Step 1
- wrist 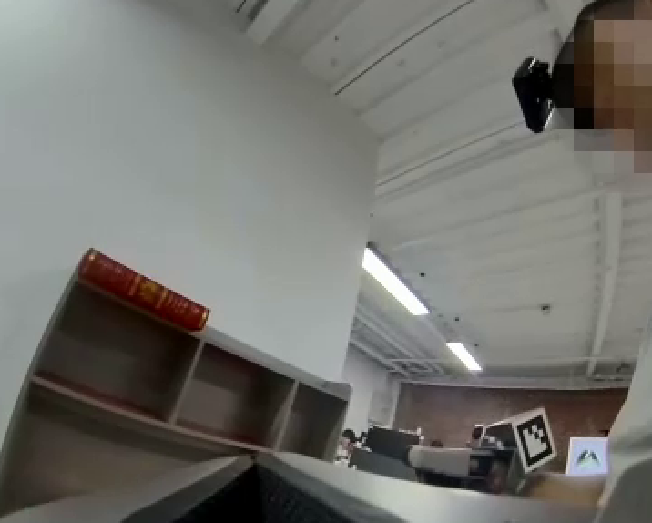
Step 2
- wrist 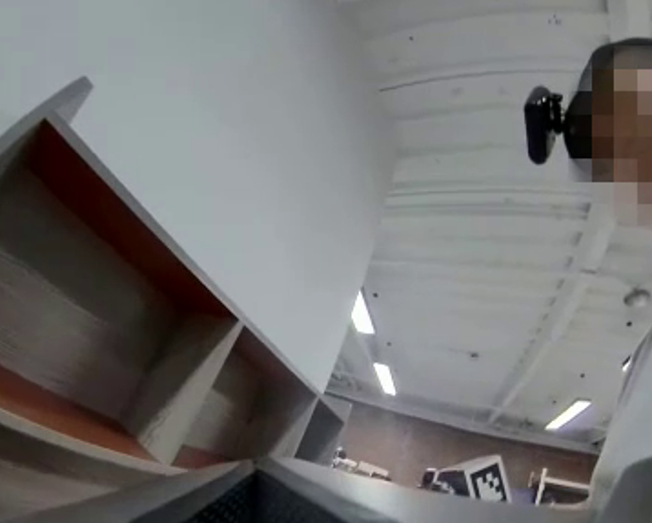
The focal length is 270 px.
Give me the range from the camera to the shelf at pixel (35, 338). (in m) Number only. 0.18
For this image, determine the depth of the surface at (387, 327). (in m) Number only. 3.50
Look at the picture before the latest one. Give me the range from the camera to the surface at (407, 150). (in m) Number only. 1.90
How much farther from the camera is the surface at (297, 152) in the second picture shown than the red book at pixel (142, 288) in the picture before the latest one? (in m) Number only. 0.30
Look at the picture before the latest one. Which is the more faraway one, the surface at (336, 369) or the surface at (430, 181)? surface at (430, 181)
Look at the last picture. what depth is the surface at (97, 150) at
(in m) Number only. 0.27
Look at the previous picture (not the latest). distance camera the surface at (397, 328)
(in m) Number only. 4.12
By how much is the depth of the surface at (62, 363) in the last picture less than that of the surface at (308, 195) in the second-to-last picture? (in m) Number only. 0.97
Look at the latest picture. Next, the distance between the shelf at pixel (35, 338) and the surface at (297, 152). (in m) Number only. 0.70
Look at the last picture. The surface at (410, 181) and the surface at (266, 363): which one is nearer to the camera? surface at (266, 363)
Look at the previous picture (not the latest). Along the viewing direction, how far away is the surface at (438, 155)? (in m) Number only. 1.89
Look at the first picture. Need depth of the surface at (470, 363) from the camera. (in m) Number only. 4.06
